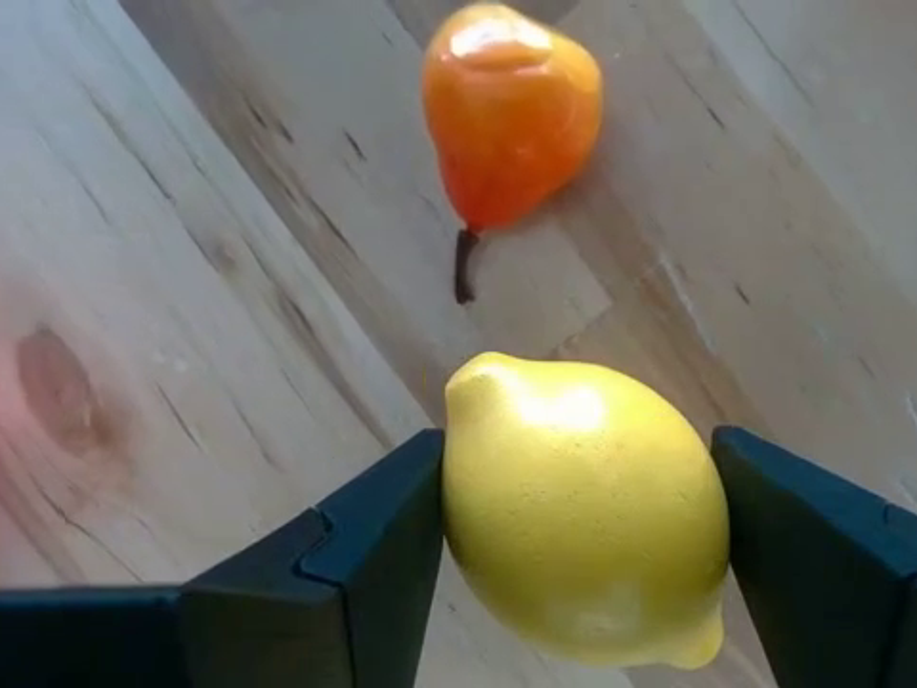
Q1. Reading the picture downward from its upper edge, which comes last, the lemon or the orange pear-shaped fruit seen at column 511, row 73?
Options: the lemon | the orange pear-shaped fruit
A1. the lemon

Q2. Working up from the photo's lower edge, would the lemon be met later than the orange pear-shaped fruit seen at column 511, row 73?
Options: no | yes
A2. no

